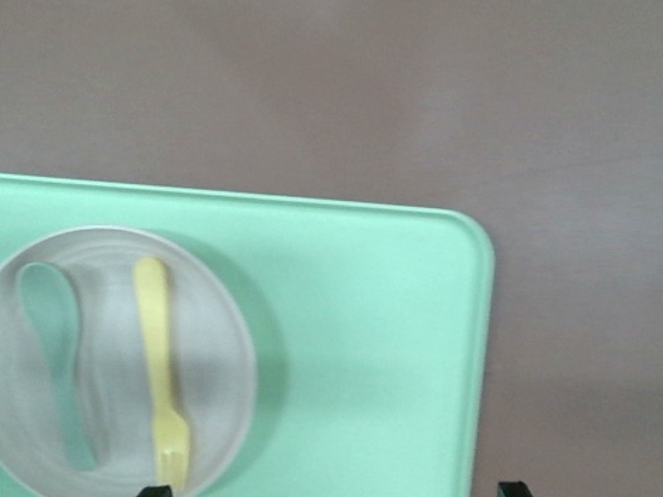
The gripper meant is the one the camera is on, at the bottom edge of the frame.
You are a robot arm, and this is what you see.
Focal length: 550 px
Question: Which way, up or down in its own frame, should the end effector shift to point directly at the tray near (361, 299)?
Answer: up

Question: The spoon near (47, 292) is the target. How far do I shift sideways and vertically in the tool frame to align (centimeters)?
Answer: left by 20.6 and up by 3.7

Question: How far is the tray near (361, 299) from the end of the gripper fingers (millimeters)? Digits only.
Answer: 217

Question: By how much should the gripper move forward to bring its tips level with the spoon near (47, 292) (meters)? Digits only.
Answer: 0.208

